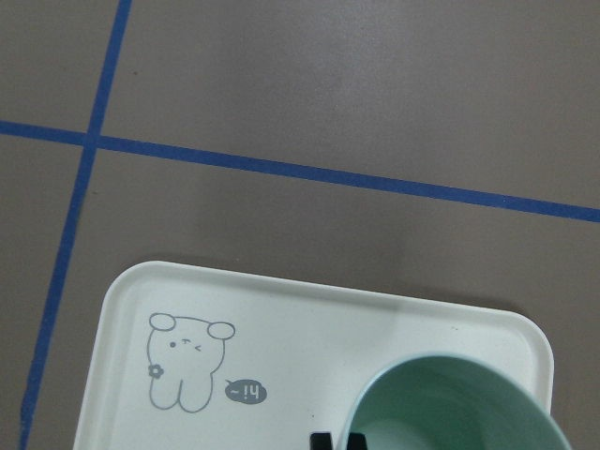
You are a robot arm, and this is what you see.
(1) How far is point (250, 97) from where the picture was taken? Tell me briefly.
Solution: Point (250, 97) lies at roughly 327 mm from the camera.
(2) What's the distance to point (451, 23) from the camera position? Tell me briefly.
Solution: Relative to the camera, point (451, 23) sits at a depth of 337 mm.
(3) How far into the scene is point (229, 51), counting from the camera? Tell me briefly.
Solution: Relative to the camera, point (229, 51) sits at a depth of 331 mm.
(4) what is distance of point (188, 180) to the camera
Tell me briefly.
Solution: Measured from the camera, point (188, 180) is 318 mm away.
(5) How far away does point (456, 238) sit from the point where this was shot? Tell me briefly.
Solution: Seen from the camera, point (456, 238) lies at a depth of 317 mm.
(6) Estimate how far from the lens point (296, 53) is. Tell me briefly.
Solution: The range from the camera to point (296, 53) is 332 mm.
